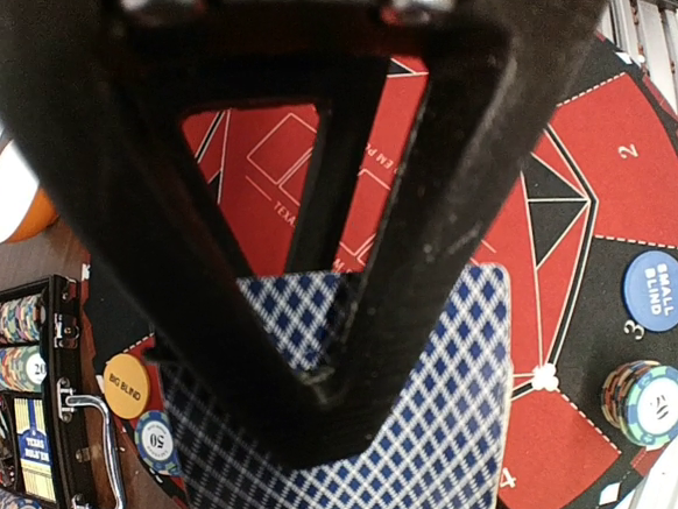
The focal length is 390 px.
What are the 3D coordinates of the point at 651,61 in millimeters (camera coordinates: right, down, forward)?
(245, -157, 216)

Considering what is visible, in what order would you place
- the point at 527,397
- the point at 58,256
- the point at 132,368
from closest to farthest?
the point at 527,397
the point at 132,368
the point at 58,256

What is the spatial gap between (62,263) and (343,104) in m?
0.336

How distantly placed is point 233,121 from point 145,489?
0.945ft

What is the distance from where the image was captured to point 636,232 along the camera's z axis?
0.193m

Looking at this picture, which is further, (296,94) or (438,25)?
(296,94)

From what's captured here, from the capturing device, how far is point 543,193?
8.43 inches

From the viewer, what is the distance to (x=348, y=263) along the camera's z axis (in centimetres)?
23.3

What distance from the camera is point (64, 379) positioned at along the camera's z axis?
0.246 metres

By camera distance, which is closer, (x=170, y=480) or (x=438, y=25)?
(x=438, y=25)

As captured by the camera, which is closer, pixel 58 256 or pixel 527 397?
pixel 527 397

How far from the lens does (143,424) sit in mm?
217

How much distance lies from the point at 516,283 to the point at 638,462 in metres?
0.138

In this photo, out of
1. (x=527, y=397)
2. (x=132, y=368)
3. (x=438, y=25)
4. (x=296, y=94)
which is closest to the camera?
(x=438, y=25)

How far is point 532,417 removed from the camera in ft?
0.612

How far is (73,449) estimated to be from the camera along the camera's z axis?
236 millimetres

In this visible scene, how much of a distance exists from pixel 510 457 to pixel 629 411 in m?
0.073

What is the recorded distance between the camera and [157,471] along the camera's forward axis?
0.689 feet

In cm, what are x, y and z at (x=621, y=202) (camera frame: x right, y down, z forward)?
(17.6, -3.5, 20.0)

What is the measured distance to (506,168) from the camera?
39 millimetres

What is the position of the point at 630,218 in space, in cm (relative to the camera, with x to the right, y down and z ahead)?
(18.0, -2.5, 19.6)

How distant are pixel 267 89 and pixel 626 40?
1.032ft

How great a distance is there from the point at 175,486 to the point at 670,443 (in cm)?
32.7
